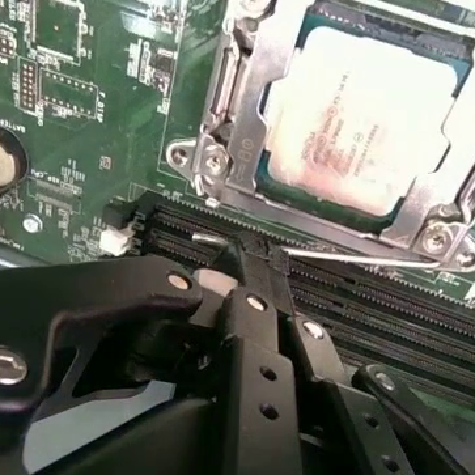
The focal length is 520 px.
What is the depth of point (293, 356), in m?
0.12
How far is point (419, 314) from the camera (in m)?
0.17
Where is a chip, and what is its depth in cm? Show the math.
Pixel: (353, 135)
Edge pixels: (271, 94), (445, 150)
Span in pixels = sqrt((445 - 271)^2 + (150 - 94)^2) = 183 px
Real span: about 4.8 cm
Depth = focal length * real span / span in pixels = 520 * 4.8 / 183 = 13.6 cm
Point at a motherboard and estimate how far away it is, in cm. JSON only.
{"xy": [429, 138], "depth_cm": 13.5}
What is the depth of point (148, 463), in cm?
7.1
